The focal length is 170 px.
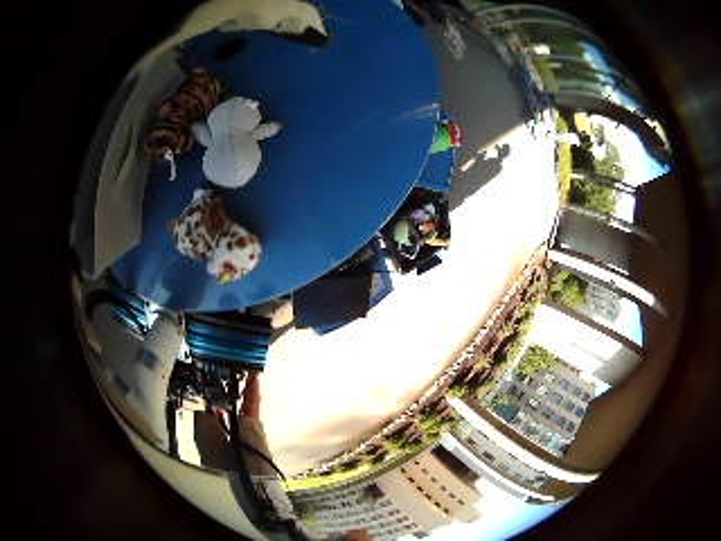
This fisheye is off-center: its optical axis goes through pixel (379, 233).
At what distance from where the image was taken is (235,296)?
0.873 ft

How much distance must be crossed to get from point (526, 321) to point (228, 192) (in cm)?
628.2

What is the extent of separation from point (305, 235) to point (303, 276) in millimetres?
84

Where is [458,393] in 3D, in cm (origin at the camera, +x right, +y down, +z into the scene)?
(212.6, 375.6, 329.7)

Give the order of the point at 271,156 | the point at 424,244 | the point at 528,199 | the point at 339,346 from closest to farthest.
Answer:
the point at 271,156 < the point at 424,244 < the point at 339,346 < the point at 528,199

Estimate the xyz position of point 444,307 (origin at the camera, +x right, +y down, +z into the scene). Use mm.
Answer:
(985, 847, 2310)

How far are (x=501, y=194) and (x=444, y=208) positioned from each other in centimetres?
206.1

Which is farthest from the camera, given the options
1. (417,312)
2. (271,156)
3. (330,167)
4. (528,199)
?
(528,199)

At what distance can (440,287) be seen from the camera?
6.829ft

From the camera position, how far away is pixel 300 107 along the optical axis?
232 mm

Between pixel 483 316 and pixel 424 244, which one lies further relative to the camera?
pixel 483 316

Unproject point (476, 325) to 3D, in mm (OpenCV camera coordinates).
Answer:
(2261, 1736, 3343)

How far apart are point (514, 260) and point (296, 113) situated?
5.008 m

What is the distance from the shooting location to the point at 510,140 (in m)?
2.153

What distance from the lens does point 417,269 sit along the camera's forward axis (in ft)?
4.894

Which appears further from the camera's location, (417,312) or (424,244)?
(417,312)

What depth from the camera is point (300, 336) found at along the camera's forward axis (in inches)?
49.50

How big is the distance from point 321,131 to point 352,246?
0.241m

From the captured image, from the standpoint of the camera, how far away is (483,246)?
2424 mm

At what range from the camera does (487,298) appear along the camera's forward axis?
3.192m

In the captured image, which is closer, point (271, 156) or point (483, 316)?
point (271, 156)

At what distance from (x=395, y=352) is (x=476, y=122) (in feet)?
10.121

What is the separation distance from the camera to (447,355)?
117.24 inches
